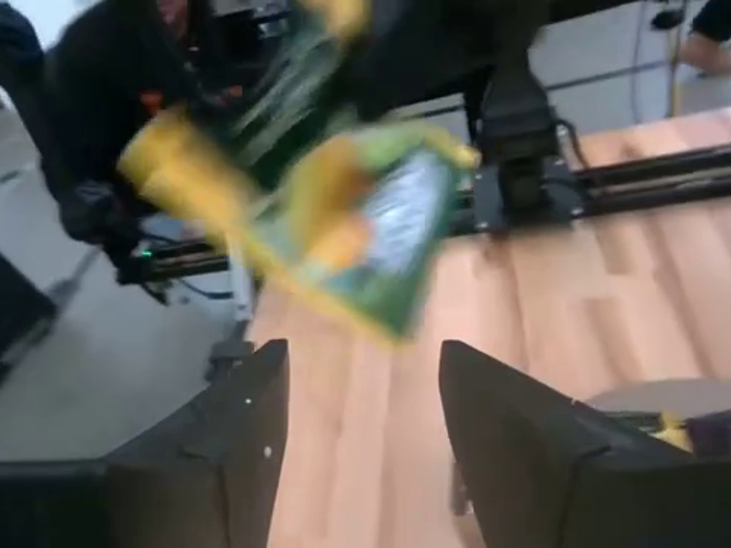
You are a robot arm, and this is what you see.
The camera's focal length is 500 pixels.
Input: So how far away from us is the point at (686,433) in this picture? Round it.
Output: It's roughly 0.36 m from the lens.
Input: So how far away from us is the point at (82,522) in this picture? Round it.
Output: It's roughly 0.03 m from the lens.
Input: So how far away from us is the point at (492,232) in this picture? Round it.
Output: It's roughly 0.64 m from the lens.
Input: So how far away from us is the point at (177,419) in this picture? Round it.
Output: It's roughly 0.07 m from the lens.
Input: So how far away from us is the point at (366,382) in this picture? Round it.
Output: It's roughly 0.53 m from the lens.
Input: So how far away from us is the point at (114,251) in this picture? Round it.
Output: It's roughly 0.75 m from the lens.
